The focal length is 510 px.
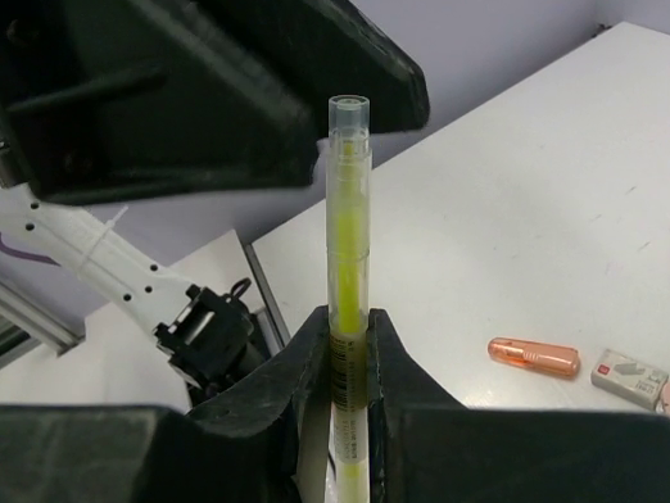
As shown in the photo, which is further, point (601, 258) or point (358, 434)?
point (601, 258)

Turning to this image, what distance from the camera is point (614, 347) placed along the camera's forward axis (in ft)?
1.465

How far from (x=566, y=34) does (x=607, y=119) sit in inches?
10.53

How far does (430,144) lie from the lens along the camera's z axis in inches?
29.95

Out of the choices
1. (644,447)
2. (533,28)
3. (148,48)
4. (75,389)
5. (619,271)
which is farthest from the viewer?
(533,28)

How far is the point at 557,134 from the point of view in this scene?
667 millimetres

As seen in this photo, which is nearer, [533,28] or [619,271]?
[619,271]

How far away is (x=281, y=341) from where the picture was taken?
0.617 metres

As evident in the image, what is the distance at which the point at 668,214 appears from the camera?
0.514 metres

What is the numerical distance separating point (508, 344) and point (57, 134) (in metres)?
0.443

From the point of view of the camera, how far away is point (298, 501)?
0.266 ft

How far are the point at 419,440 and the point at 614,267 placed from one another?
1.787 feet

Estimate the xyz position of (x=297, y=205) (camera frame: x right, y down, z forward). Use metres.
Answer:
(-0.060, -0.074, 0.830)

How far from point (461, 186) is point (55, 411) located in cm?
67.4

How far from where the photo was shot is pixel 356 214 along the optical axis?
108 millimetres

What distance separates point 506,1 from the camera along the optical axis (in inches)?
29.87

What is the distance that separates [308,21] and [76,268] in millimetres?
423

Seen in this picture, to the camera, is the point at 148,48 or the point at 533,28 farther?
the point at 533,28

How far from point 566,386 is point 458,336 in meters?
0.119

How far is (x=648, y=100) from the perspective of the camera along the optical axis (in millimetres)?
640

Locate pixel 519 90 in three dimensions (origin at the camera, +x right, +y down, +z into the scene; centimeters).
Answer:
(28.8, -25.2, 76.9)

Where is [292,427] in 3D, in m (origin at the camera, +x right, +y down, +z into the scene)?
(-0.006, 0.026, 0.075)

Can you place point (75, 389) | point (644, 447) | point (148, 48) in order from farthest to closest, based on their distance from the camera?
point (75, 389) > point (148, 48) > point (644, 447)
